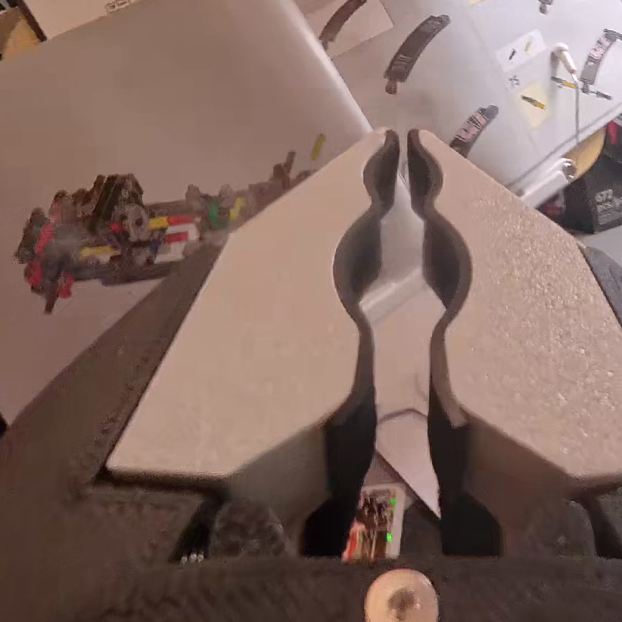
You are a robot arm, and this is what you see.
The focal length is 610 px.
the spot at (175,209) further from lens than the spot at (433,234)
yes
the spot at (278,573) further from lens than the spot at (440,103)
no
the spot at (315,499) further from lens than the spot at (350,48)
no
how far is the spot at (315,499) from the spot at (278,573) in real life
Use centimeters.
2.0 cm
Estimate how far from the lens the spot at (571,580) is. Use centimeters.
5.5 cm
